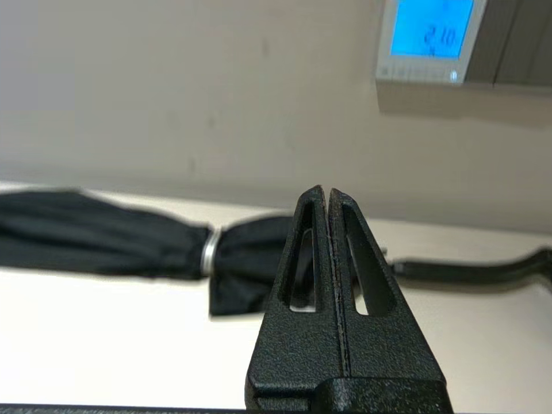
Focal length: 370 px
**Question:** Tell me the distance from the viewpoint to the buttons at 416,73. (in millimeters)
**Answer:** 359

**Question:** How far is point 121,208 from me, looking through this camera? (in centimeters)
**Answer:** 40.9

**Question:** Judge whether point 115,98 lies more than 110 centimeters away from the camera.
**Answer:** no

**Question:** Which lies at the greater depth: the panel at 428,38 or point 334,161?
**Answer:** point 334,161

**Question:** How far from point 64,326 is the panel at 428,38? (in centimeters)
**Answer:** 43.0

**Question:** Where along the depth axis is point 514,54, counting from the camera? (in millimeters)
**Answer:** 332

